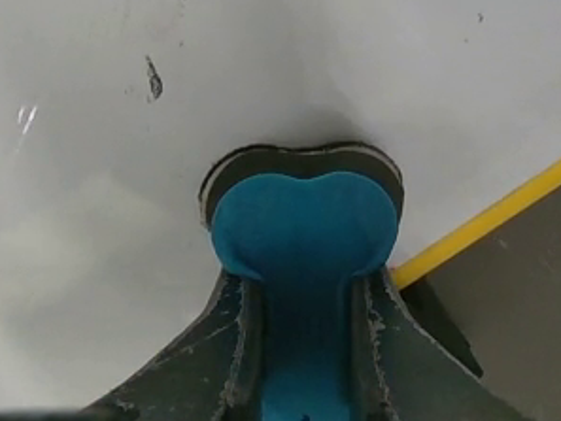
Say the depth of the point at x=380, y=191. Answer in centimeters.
It's roughly 12.1 cm from the lens.
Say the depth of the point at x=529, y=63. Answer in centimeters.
It's roughly 15.7 cm from the lens.
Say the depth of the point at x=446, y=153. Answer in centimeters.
It's roughly 16.4 cm from the lens.
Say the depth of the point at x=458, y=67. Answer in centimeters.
It's roughly 15.5 cm from the lens.
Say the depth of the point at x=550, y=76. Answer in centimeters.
It's roughly 15.8 cm from the lens.
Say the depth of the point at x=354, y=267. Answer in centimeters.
It's roughly 12.2 cm from the lens.
